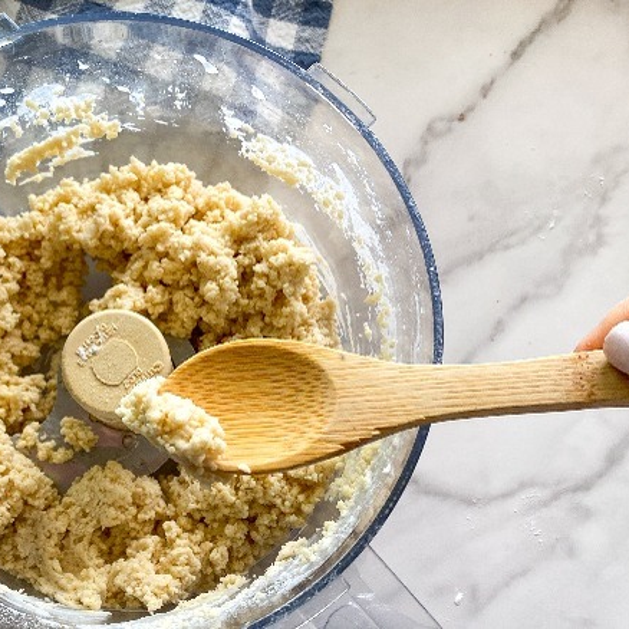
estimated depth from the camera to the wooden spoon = 49.5 cm
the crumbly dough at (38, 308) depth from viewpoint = 59.0 cm
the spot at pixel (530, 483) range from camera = 58.8 cm
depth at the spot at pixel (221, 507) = 55.7 cm
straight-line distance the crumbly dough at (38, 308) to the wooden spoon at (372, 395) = 14.7 cm
